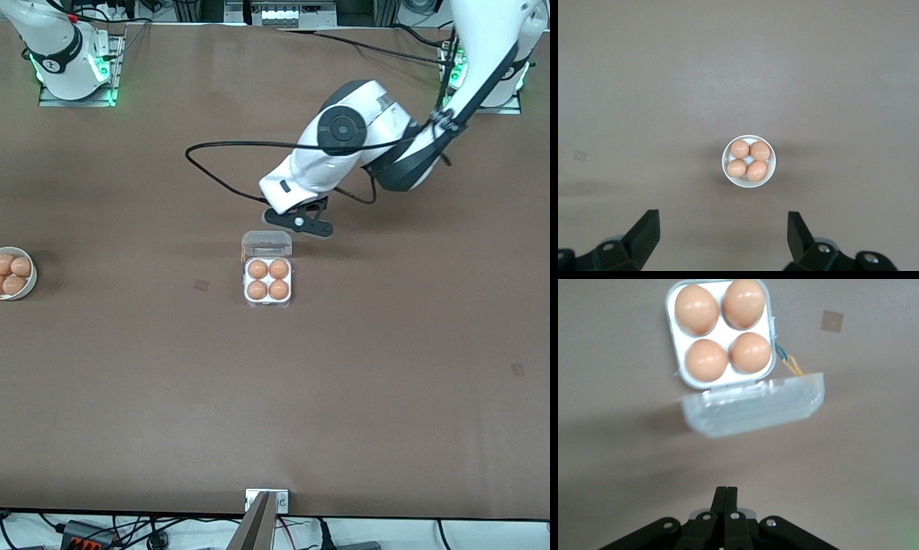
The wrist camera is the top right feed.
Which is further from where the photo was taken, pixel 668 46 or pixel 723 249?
pixel 723 249

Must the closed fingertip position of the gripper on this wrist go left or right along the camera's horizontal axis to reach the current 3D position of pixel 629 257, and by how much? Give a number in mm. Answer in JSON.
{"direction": "left", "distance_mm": 44}

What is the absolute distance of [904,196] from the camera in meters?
0.539

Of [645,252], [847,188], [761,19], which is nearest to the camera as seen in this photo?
[645,252]

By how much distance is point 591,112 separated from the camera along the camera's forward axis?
52.2cm

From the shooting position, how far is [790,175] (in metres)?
0.535

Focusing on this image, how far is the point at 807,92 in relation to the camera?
514 millimetres

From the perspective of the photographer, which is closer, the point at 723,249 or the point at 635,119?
the point at 635,119

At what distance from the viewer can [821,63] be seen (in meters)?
0.507

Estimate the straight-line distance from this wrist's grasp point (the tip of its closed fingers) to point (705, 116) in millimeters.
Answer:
380

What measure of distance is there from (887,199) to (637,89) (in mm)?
669

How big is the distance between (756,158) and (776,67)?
0.218 metres

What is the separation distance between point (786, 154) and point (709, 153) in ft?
0.606

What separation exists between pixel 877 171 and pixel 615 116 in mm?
655

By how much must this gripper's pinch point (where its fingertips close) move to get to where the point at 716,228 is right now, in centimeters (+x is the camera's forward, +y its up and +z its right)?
(38.8, -17.5, -4.8)

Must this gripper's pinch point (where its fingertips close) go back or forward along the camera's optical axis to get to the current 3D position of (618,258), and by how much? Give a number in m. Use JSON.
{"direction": "back", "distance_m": 0.065}

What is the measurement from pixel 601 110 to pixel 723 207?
379 millimetres

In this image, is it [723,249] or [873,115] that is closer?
[873,115]

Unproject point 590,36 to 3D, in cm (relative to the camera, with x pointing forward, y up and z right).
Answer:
(50.4, 23.3, -34.8)

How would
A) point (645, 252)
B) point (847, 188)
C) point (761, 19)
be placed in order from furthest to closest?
1. point (847, 188)
2. point (761, 19)
3. point (645, 252)

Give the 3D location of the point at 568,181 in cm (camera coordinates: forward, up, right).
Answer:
(54.0, -11.3, -42.9)

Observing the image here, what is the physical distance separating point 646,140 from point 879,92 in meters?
0.569

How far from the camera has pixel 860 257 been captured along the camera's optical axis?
97 millimetres

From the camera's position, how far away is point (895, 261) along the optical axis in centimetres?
55.6

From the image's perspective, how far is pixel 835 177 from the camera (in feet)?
1.757

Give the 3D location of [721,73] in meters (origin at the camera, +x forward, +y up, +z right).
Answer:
(0.511, 0.147, -0.044)

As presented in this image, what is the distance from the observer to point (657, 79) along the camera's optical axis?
0.513 meters
